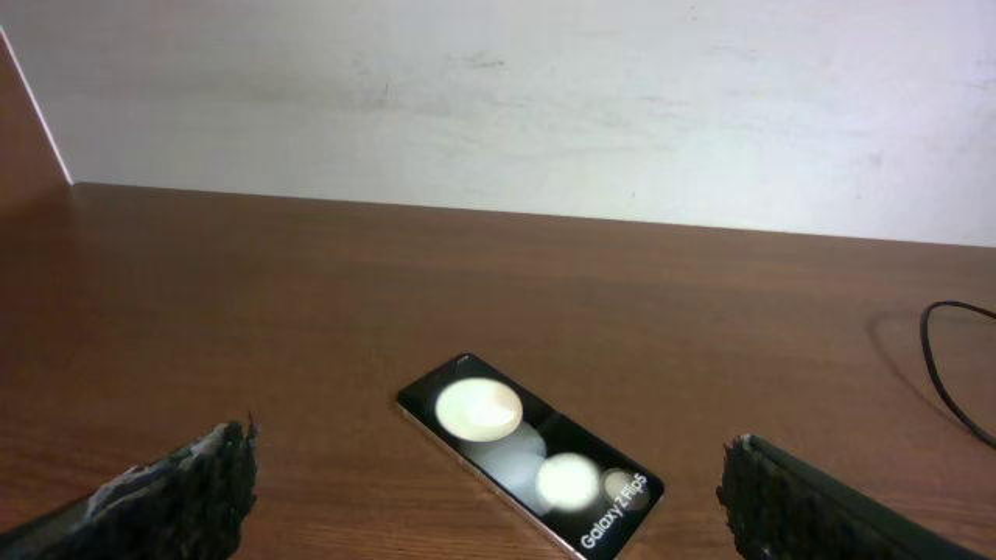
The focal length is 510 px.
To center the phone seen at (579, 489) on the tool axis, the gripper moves 0.046 m right and 0.158 m down.
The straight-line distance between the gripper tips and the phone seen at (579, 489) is 0.211 m.
